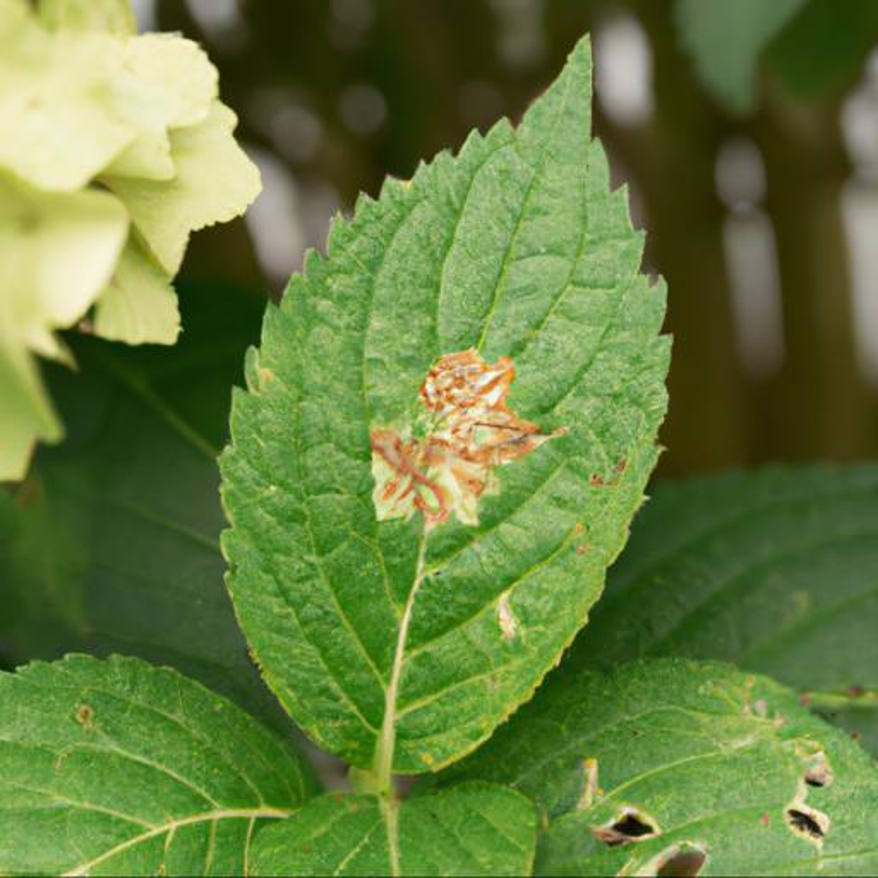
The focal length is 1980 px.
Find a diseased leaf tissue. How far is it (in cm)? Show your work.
Position in the image: (451, 443)
Endpoints: (384, 520), (513, 366)
Size in the image = sqrt((513 - 384)**2 + (520 - 366)**2) = 201 px
Physical size ~ 2.7 cm
Depth = focal length * physical size / size in the image = 1980 * 2.7 / 201 = 26.6 cm
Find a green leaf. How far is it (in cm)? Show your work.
Position in the image: (371, 366)
Endpoints: (345, 757), (582, 47)
Size in the image = sqrt((582 - 345)**2 + (757 - 47)**2) = 749 px
Physical size ~ 9.8 cm
Depth = focal length * physical size / size in the image = 1980 * 9.8 / 749 = 25.9 cm
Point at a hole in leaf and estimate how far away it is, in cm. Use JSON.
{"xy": [626, 829], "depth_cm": 25.7}
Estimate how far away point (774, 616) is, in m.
0.319
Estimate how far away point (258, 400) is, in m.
0.259
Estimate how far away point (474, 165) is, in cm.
26.1
